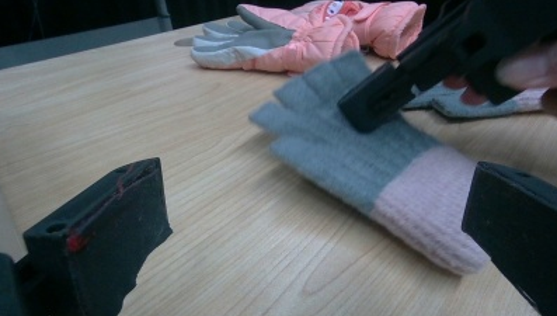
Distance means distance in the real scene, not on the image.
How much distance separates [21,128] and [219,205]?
8.39 inches

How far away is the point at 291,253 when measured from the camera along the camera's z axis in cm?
15.2

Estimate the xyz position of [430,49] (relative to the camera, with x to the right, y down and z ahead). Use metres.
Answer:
(0.071, -0.050, 0.140)

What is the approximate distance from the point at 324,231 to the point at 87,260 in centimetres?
12.1

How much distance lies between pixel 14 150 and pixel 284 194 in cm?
21.4

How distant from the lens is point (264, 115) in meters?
0.213

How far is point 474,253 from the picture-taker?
128 mm

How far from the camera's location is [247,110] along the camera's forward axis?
0.908 feet

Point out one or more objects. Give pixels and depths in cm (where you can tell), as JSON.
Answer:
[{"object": "matching knit glove", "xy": [494, 103]}, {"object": "fingerless knit glove", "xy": [352, 160], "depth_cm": 17.8}]

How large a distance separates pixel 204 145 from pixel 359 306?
0.158 m

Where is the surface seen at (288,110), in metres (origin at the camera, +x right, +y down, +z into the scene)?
(0.007, -0.033, 0.214)

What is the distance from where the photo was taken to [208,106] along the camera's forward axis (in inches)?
11.29

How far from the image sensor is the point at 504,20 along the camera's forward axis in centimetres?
11.6

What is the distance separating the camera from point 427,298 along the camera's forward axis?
0.130 metres

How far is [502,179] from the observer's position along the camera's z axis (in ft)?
0.242

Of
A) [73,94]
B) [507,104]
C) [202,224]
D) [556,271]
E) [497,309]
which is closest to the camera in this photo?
[556,271]

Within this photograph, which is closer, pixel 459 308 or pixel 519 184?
pixel 519 184

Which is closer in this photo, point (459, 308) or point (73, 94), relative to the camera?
point (459, 308)
